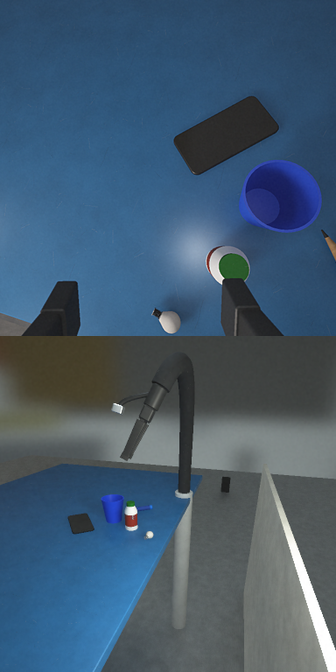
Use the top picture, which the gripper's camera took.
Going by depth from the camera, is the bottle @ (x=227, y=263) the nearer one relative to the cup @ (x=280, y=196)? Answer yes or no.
yes

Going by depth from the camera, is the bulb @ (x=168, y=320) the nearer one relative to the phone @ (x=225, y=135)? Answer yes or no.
yes

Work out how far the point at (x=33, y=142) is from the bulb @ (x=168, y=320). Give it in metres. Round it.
0.37 m

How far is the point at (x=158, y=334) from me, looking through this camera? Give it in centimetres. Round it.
36 cm

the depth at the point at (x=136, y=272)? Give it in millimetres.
381 mm

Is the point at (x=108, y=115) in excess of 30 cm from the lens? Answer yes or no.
yes

